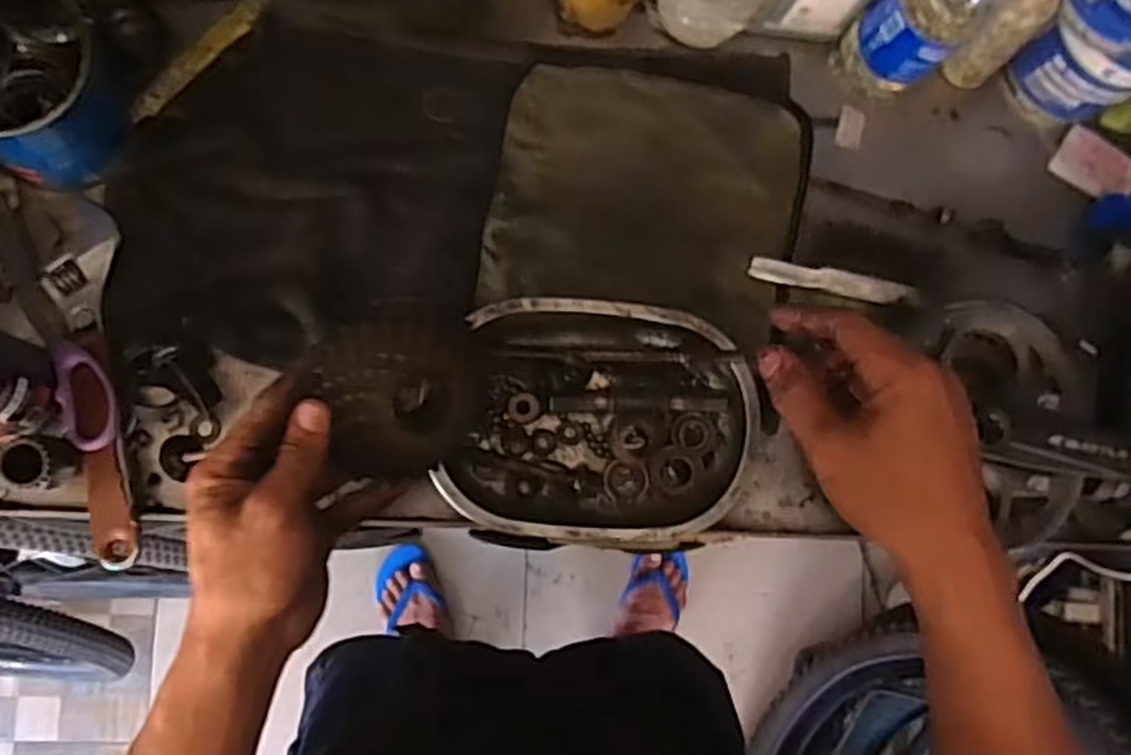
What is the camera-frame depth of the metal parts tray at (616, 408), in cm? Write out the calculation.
Edge pixels: (433, 470), (745, 470)
Actual size across the line of sight ≈ 21.0 cm
Apparent size = 745 − 433 = 312 px
Focal length ≈ 820 px
Depth = focal length × actual size / apparent size = 820 × 21.0 / 312 = 55.2 cm
